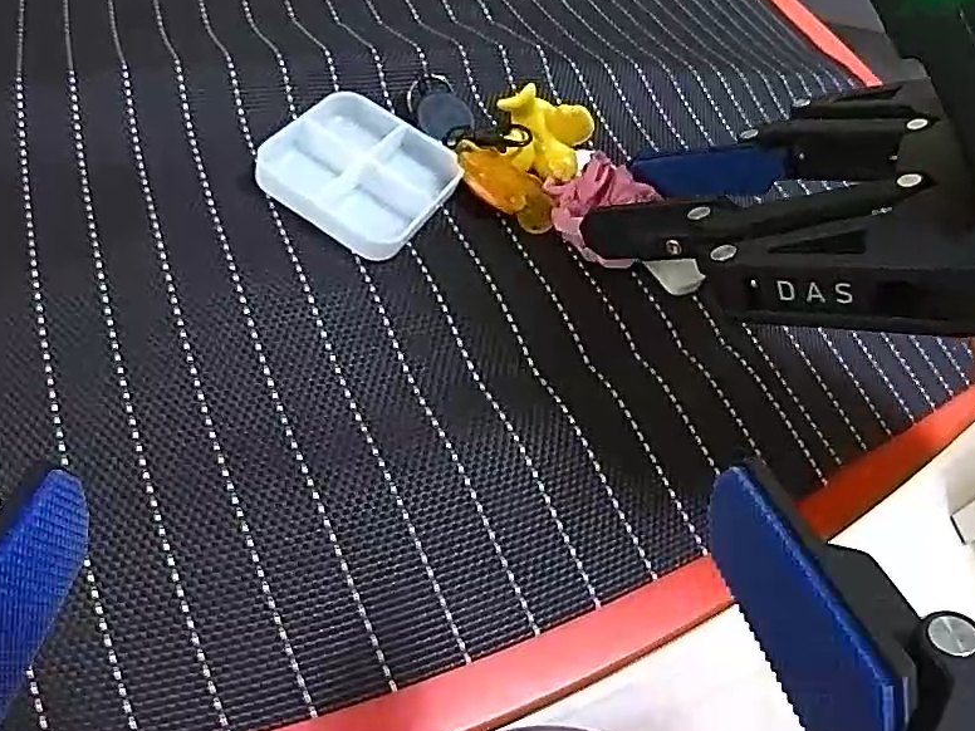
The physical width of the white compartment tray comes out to 5.8 centimetres.
